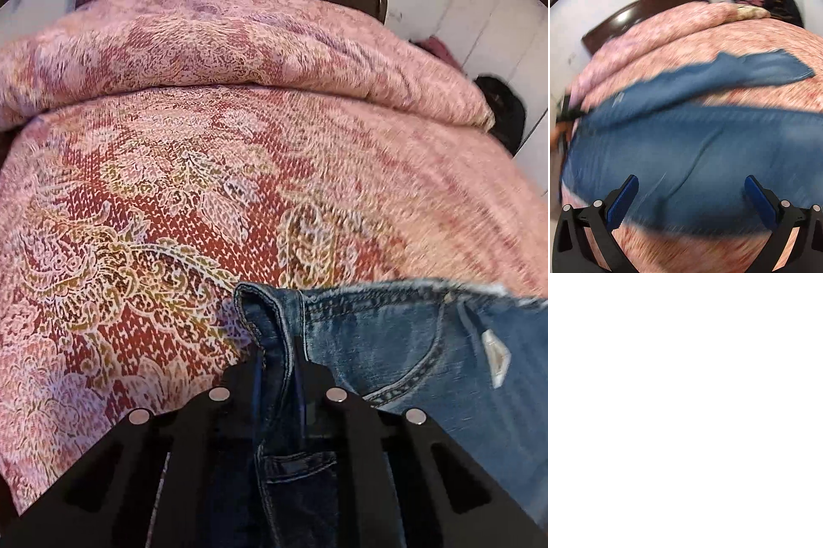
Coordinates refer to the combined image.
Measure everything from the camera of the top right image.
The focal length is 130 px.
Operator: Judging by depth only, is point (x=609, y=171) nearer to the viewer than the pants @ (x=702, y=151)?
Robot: Nope.
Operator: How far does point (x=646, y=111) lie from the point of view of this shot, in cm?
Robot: 24.0 cm.
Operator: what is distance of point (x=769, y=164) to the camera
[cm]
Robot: 12.3 cm.
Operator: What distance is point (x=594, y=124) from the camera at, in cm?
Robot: 29.2 cm.
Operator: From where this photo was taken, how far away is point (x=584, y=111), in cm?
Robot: 37.7 cm.
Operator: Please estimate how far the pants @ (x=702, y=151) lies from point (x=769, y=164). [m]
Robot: 0.086 m.
